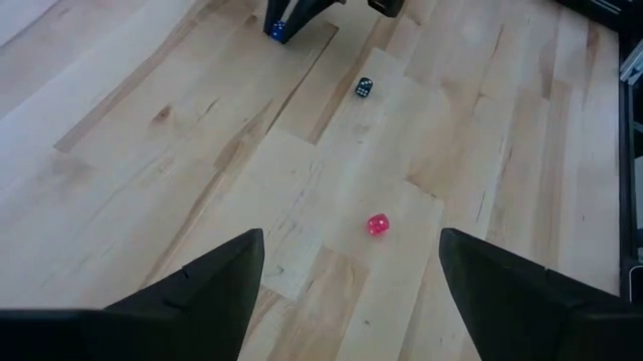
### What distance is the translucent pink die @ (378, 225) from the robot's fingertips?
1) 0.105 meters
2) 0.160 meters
2

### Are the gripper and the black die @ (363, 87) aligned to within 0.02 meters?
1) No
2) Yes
1

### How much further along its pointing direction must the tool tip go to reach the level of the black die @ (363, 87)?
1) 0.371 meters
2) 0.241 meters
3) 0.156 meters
2

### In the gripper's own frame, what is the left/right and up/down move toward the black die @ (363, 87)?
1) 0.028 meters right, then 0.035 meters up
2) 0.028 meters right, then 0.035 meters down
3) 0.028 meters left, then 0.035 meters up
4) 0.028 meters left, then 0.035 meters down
1

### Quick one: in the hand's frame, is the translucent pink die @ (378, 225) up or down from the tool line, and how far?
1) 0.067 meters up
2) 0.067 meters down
2

